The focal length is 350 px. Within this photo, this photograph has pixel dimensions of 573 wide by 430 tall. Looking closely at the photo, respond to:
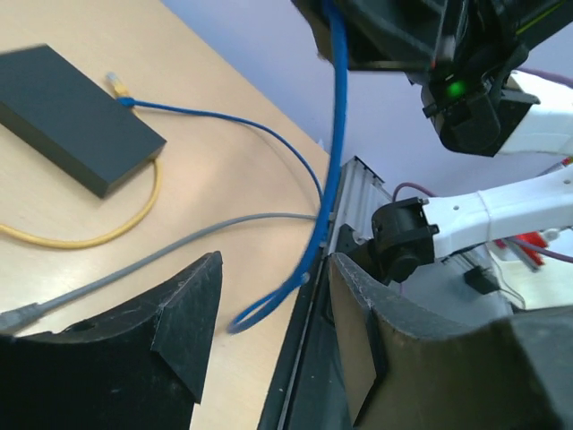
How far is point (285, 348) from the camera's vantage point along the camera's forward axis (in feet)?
1.27

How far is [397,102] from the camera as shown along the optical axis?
0.67 metres

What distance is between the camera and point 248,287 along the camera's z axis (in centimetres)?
40.0

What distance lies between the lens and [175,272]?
1.148ft

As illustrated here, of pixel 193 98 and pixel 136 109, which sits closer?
pixel 136 109

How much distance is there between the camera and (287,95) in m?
0.70

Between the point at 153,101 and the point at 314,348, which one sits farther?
the point at 153,101

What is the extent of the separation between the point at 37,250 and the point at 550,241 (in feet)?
4.85

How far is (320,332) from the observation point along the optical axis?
1.407 ft

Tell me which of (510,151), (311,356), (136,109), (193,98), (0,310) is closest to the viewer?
(0,310)

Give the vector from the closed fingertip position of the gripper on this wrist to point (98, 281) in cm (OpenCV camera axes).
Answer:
(-15.6, 3.6, 14.5)

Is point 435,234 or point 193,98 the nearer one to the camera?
point 435,234

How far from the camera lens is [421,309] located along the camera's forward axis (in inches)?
3.38

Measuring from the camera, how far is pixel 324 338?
0.43 meters

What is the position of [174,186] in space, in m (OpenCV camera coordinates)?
(-0.134, -0.039, 0.409)

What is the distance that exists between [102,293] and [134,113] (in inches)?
9.26

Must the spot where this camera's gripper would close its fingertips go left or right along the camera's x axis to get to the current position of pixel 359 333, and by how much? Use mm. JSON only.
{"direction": "right", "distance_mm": 23}

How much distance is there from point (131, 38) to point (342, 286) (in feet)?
1.80

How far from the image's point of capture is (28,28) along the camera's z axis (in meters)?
0.40

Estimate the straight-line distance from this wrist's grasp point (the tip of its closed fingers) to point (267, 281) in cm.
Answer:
28.1

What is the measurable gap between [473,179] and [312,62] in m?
0.41

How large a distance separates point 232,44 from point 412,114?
1.218ft

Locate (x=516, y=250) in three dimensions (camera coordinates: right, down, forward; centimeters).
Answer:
(80.7, 10.8, 123.2)

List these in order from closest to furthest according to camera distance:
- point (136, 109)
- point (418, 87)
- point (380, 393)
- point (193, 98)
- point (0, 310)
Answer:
point (380, 393), point (0, 310), point (136, 109), point (193, 98), point (418, 87)

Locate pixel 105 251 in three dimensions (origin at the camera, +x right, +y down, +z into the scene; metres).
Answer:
(-0.167, 0.028, 0.315)

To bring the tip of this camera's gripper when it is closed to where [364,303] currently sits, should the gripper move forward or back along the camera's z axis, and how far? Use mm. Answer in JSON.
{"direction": "back", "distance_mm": 60}

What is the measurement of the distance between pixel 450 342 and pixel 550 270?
276.7 cm
